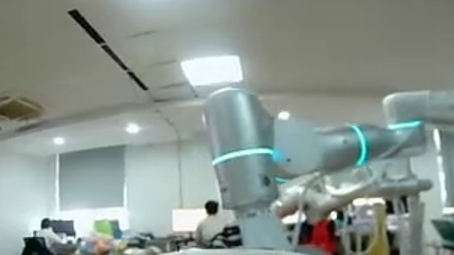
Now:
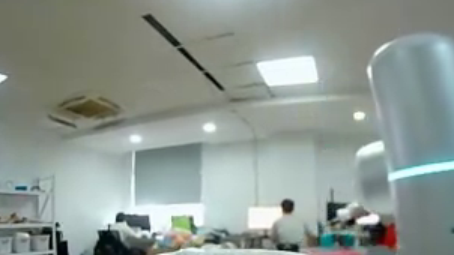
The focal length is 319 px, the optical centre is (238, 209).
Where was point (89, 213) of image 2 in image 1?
[13, 220]
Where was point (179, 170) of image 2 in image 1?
[102, 173]
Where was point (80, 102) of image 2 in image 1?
[4, 103]
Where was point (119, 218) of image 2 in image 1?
[44, 224]
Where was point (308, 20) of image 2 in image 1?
[236, 18]
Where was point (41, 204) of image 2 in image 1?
out of view
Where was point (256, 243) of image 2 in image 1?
[181, 246]
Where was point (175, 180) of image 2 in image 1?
[98, 183]
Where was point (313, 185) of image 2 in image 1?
hidden
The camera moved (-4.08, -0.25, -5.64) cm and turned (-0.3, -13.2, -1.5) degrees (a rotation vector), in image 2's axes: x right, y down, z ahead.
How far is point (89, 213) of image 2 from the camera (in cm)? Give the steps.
In image 1: (13, 220)
Lens distortion: too large to triangulate
Depth by eye ≈ 537.0 cm
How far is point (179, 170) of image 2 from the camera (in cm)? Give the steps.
In image 1: (102, 173)
Lens distortion: too large to triangulate
Depth by eye ≈ 557.7 cm
